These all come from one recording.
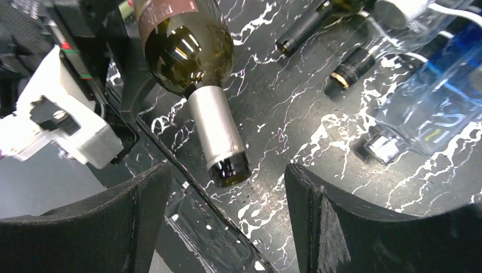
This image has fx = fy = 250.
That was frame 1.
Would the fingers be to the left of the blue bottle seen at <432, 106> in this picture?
yep
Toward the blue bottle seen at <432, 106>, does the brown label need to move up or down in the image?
down
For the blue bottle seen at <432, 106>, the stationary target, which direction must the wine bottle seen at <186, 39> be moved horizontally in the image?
right
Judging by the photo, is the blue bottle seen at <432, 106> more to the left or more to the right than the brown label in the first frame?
right
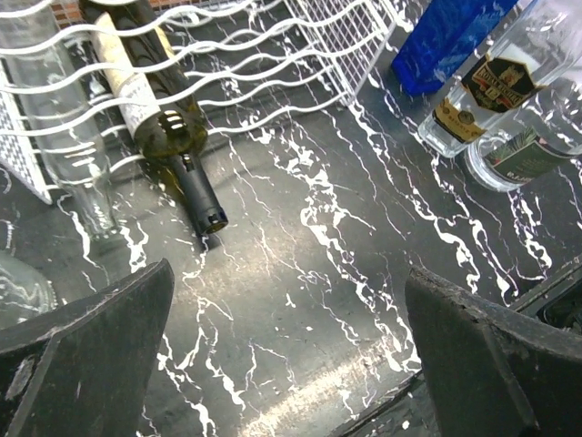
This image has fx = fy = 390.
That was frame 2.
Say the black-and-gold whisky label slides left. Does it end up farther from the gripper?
nope
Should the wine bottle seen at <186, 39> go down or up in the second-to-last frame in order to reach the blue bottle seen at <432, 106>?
down
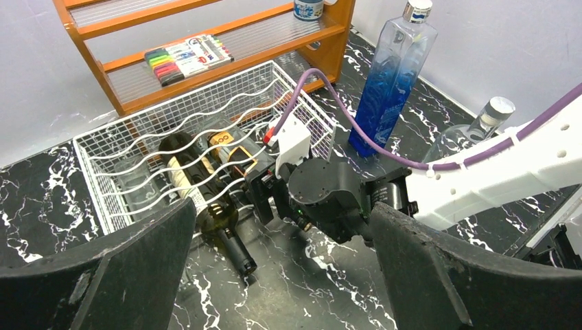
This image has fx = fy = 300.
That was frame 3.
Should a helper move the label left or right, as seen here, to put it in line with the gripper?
right
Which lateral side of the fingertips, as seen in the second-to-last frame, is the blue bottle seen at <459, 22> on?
right
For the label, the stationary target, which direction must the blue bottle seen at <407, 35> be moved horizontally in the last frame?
left
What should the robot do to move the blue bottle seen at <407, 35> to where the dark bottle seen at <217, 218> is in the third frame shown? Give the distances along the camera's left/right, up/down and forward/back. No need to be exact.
left: 281 mm, then down: 266 mm, then forward: 71 mm
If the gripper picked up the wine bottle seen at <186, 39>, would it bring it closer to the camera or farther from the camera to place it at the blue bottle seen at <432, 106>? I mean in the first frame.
farther
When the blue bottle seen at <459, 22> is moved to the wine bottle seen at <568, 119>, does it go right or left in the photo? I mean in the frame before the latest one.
right
